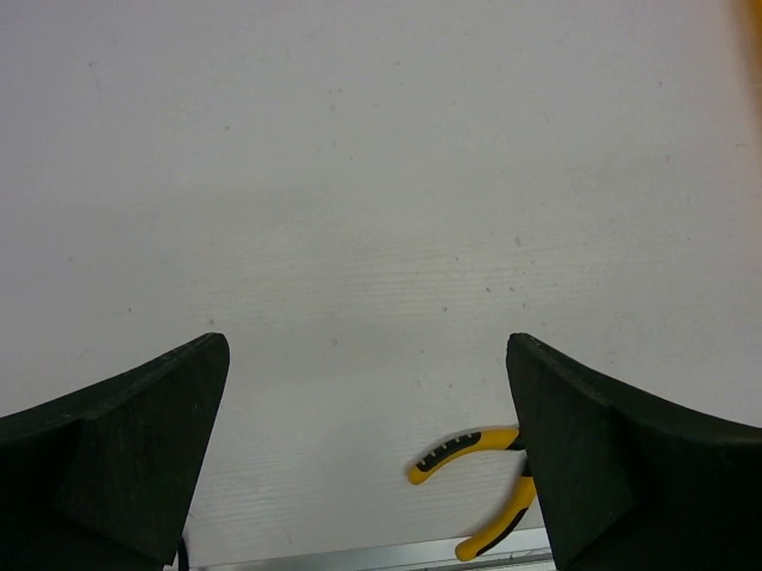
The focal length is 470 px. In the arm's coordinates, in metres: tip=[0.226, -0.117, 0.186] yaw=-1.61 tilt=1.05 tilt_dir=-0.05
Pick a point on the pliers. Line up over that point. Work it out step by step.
Pliers: at (495, 439)
Going straight down, the gripper lands at: (371, 357)
Gap right in the image ≈ 0.087 m
Gap up in the image ≈ -0.058 m
Image right, in the arm's axes = (cos(yaw), sin(yaw)) = (cos(-1.61), sin(-1.61)) = (-0.039, -0.999)
Image up, in the arm's axes = (-sin(yaw), cos(yaw)) = (0.999, -0.039)
Move = gap right · image right + gap up · image up = 0.087 · (-0.039, -0.999) + (-0.058) · (0.999, -0.039) = (-0.061, -0.085) m
Goal = tip + move = (0.226, -0.117) + (-0.061, -0.085) = (0.165, -0.202) m
Distance to move = √((-0.061)² + (-0.085)²) = 0.105 m
Lined up before moving (within 0.02 m)? 0.105 ≥ 0.02, so no
